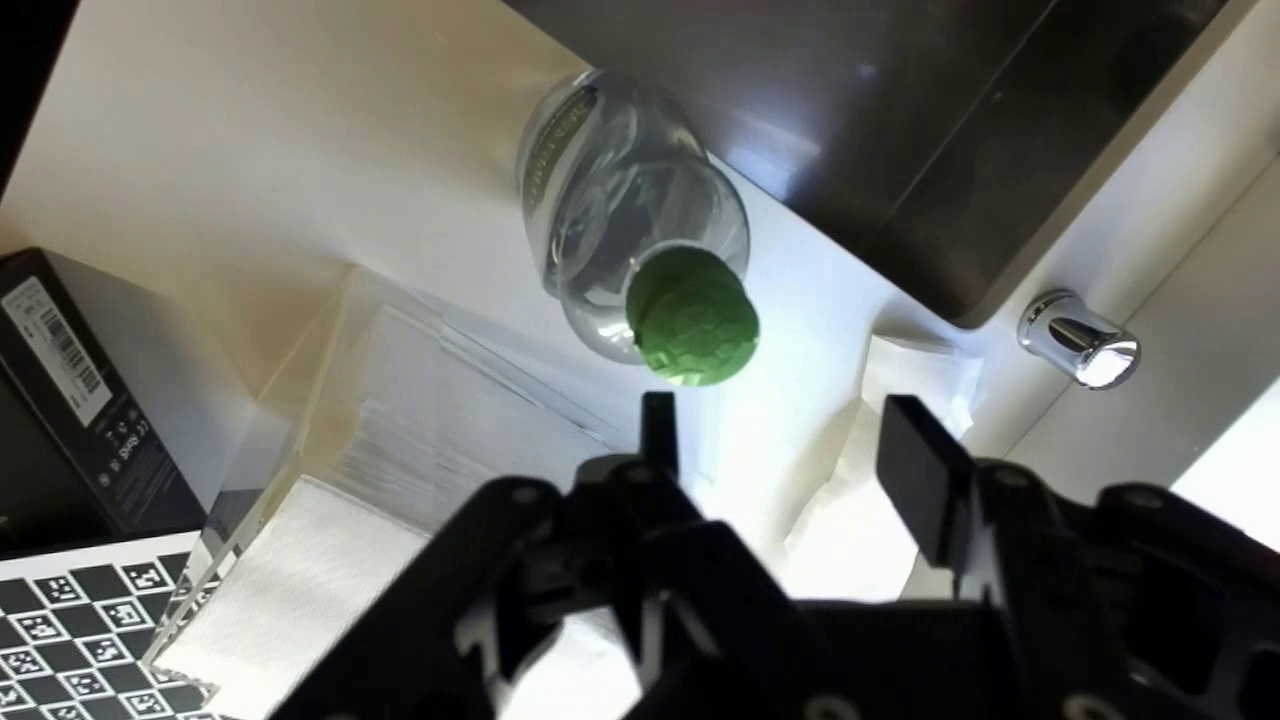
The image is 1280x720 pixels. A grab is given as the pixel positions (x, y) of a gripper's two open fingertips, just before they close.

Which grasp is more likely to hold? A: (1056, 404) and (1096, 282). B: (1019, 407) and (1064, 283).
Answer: A

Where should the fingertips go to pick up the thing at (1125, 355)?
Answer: [[1050, 380], [1110, 307]]

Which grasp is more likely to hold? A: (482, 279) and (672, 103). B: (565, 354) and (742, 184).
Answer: B

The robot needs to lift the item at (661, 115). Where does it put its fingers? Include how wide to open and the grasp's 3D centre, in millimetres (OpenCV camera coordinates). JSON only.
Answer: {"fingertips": [[563, 371], [777, 201]], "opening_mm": 73, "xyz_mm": [6, -21, 198]}

